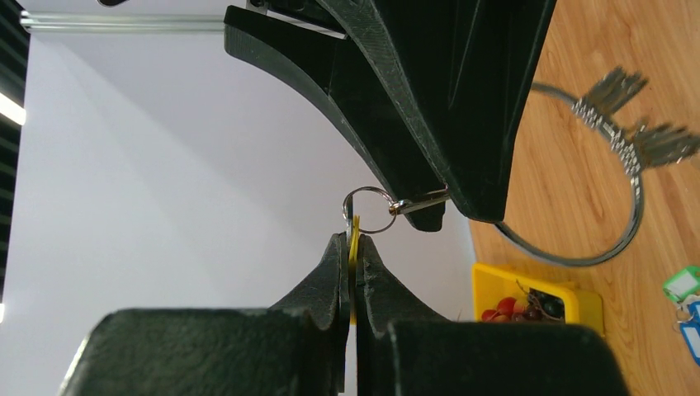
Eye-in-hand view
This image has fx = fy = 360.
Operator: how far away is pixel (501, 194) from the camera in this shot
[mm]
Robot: 111 millimeters.
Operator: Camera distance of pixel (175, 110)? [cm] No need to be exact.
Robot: 81 centimeters.
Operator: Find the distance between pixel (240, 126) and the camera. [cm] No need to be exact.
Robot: 82 centimeters.
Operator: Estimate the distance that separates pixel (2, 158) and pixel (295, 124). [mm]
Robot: 2623 millimeters.
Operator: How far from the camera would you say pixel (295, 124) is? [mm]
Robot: 837 millimeters.
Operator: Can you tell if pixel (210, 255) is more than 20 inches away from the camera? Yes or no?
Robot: Yes.
